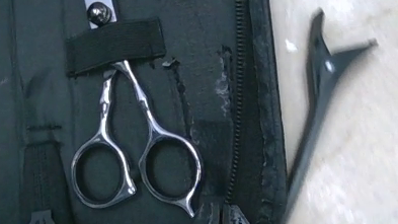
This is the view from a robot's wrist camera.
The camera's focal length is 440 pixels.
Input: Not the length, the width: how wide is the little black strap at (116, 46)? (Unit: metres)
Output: About 0.016 m, judging by the image.
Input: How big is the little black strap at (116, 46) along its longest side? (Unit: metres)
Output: It's 0.039 m long.
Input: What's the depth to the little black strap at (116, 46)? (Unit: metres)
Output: About 0.172 m from the camera.
